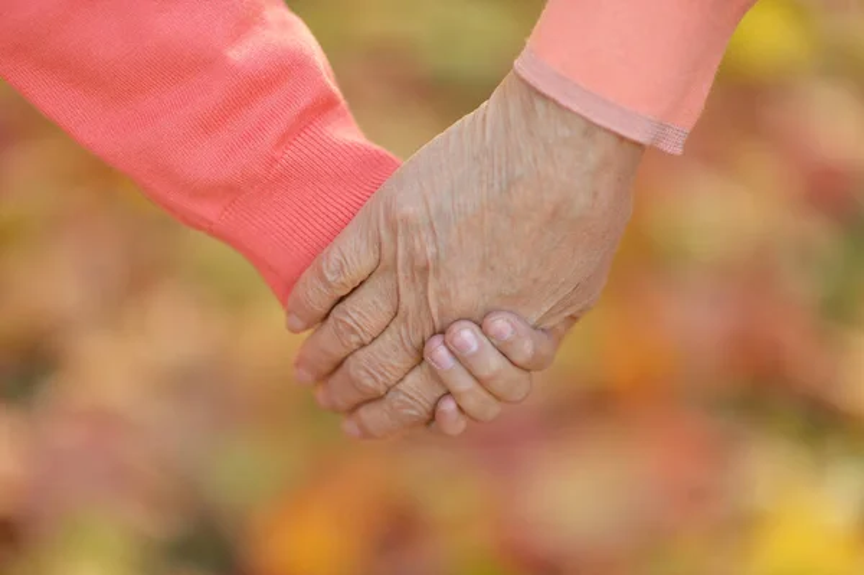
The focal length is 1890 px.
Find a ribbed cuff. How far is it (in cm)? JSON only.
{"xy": [306, 201], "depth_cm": 72.0}
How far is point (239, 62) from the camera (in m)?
0.687
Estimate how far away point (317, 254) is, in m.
0.730
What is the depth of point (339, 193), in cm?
72.4
